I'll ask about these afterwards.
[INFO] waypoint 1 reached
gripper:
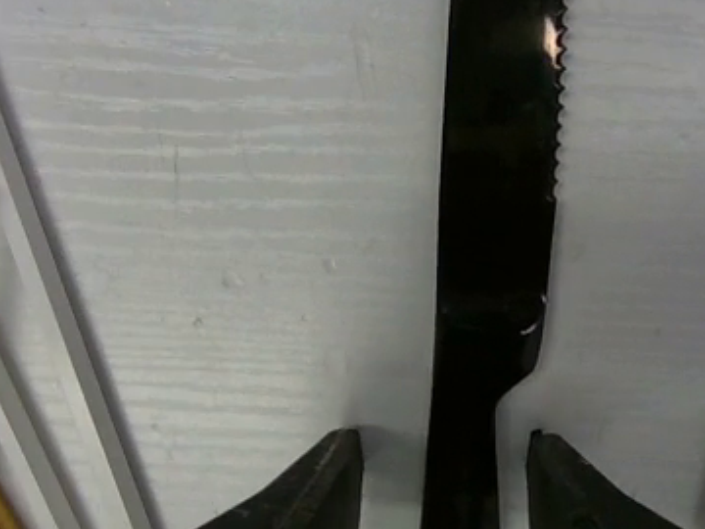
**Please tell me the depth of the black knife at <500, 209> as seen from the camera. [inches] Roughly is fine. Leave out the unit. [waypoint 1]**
5

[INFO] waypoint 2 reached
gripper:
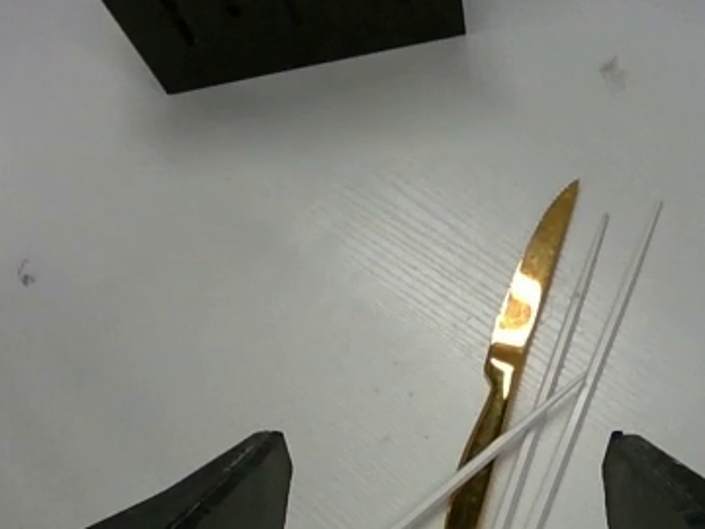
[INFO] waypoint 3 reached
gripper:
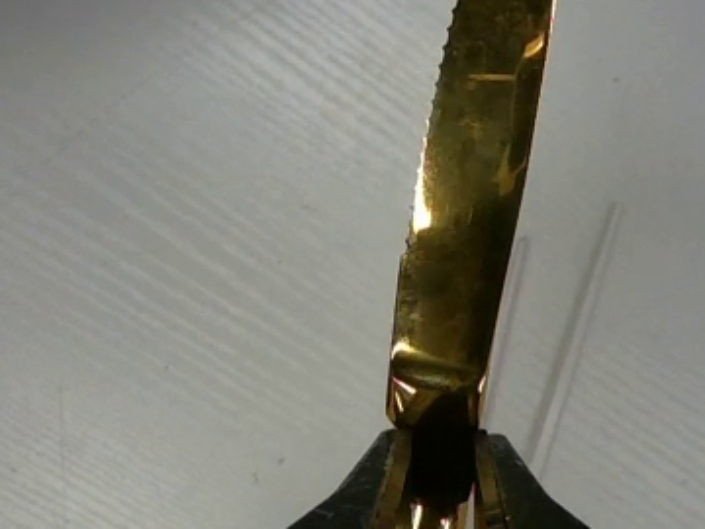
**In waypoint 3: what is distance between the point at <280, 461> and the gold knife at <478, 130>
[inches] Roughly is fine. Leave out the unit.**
5

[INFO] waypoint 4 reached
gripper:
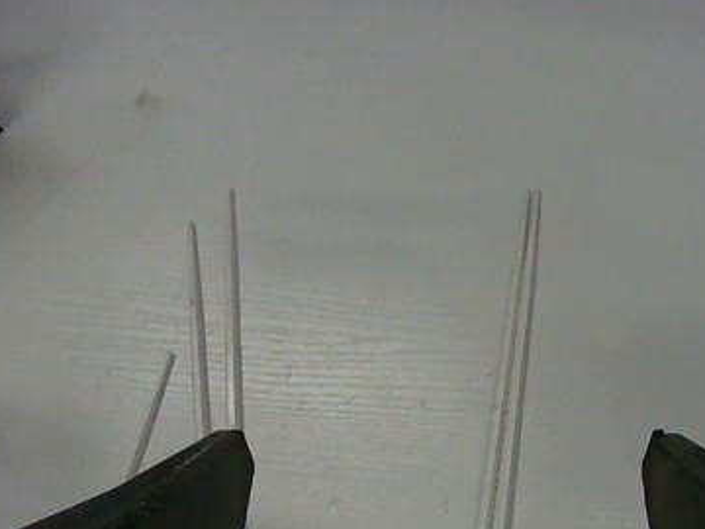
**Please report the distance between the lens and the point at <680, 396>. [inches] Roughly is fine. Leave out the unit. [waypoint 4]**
13

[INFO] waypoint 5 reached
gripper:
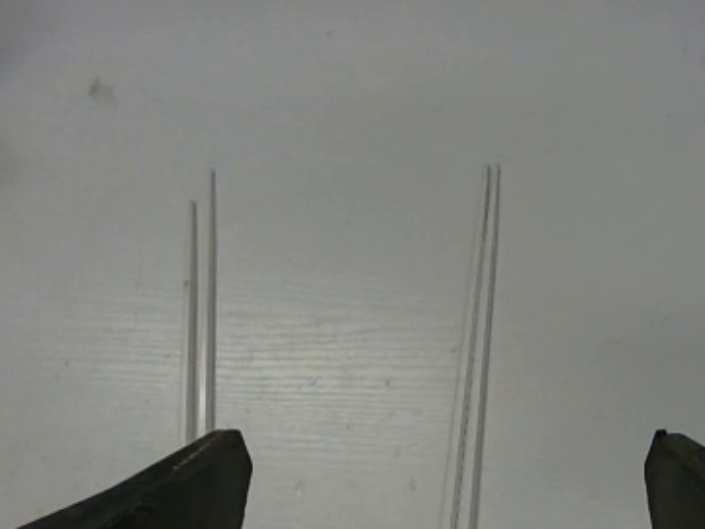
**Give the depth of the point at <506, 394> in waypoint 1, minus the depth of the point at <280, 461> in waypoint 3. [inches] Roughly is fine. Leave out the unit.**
-3

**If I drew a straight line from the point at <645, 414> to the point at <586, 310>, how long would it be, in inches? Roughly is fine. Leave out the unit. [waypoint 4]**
2

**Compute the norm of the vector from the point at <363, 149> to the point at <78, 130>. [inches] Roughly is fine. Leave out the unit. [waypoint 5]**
7

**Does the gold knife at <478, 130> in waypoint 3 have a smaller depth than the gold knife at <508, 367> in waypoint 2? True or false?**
True

